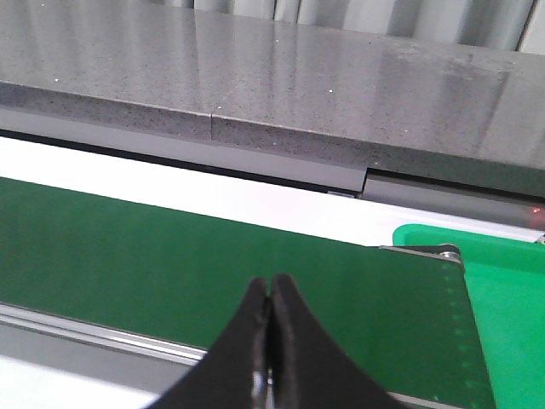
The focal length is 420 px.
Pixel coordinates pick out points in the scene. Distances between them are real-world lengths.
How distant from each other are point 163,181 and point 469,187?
418 mm

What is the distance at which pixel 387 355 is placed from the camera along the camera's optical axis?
0.308m

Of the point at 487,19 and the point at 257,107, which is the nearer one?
the point at 257,107

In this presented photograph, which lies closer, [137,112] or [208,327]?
[208,327]

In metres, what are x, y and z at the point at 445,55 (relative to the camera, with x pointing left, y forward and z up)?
(-0.386, 0.927, 0.304)

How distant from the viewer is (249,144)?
0.578 m

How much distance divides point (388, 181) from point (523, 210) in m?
0.178

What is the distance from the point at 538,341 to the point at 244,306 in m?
0.433

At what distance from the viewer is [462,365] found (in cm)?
30.6

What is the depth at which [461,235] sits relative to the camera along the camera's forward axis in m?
0.500

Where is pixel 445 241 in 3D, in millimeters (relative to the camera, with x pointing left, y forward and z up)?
(-207, 496, -55)

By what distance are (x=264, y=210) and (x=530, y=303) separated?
1.044 feet

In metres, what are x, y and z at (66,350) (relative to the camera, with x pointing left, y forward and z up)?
(0.165, 0.345, -0.127)

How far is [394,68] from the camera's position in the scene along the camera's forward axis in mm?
817

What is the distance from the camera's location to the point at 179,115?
572mm

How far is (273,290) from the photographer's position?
0.102 meters

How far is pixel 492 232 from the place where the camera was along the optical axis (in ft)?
1.812

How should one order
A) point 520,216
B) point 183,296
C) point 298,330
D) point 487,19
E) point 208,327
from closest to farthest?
point 298,330 → point 208,327 → point 183,296 → point 520,216 → point 487,19

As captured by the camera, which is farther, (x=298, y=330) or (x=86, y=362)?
(x=86, y=362)

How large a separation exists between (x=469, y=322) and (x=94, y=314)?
0.965ft

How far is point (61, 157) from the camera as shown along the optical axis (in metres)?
0.616

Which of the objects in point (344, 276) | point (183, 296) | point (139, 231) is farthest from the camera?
point (139, 231)

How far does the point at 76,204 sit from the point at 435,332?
352 mm
